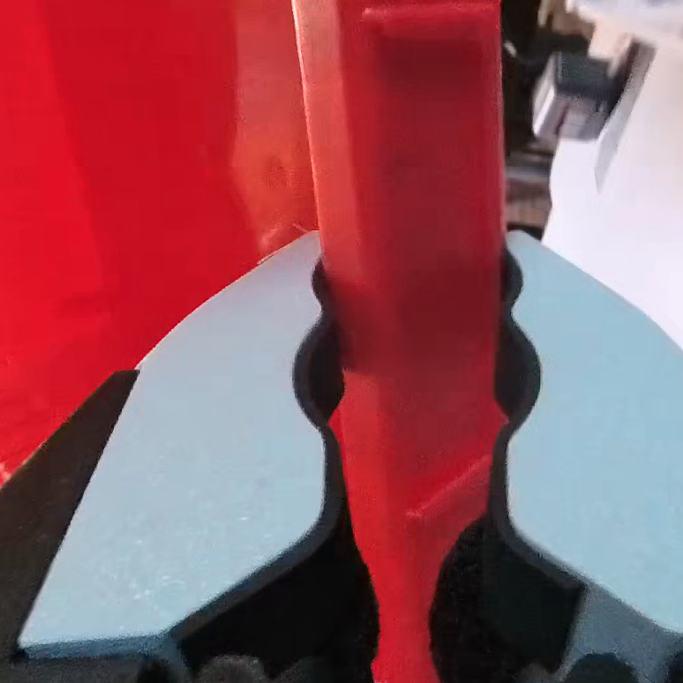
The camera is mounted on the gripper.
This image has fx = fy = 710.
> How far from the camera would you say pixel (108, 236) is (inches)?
approximately 12.5 in
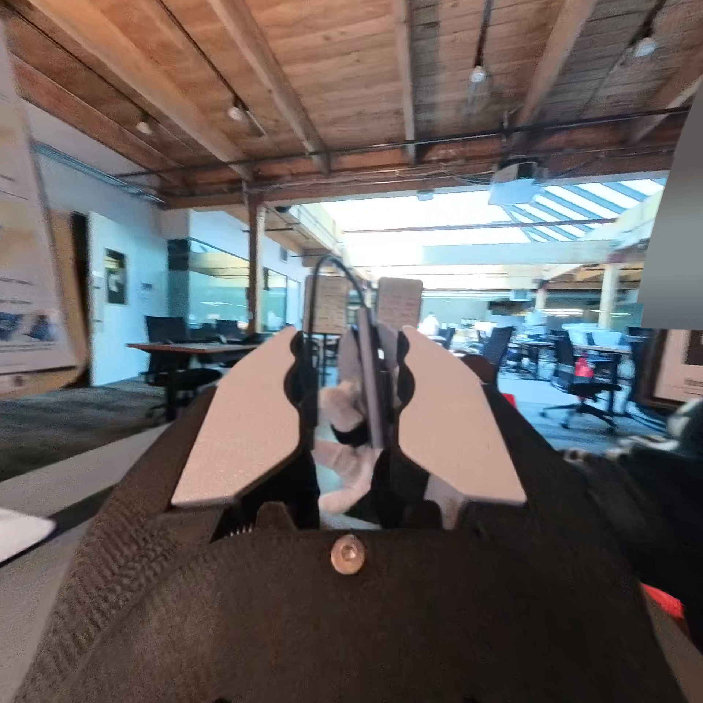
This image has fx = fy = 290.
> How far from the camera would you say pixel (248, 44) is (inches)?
approximately 94.7 in
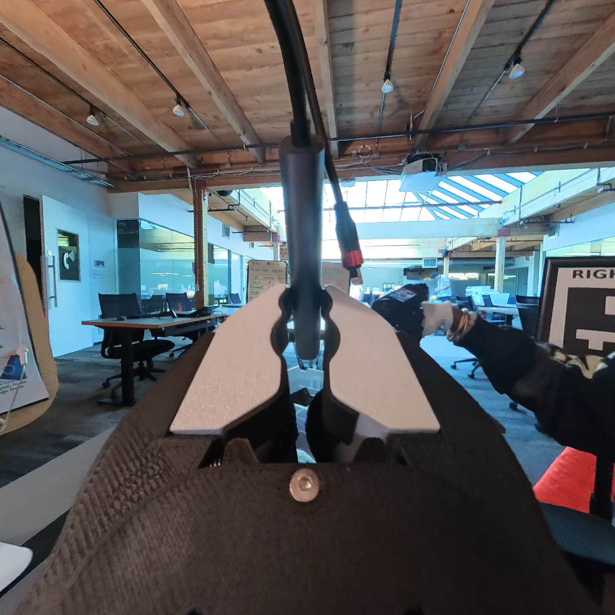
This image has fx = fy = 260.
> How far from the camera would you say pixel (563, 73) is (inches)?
approximately 108.5 in
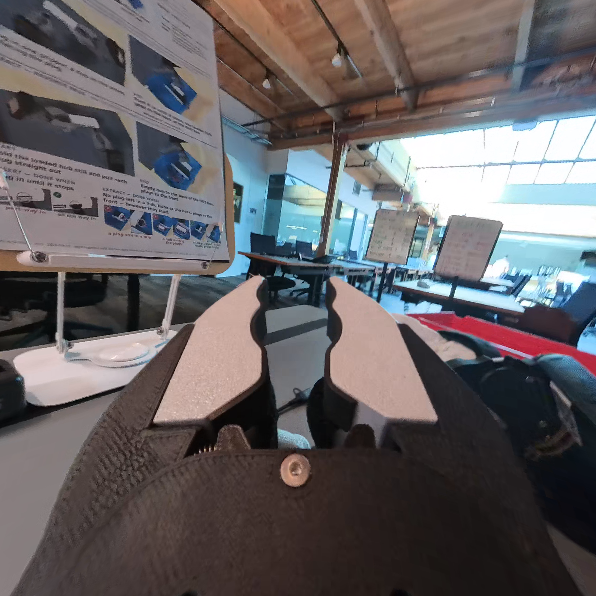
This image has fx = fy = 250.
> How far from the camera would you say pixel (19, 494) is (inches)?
approximately 7.5 in
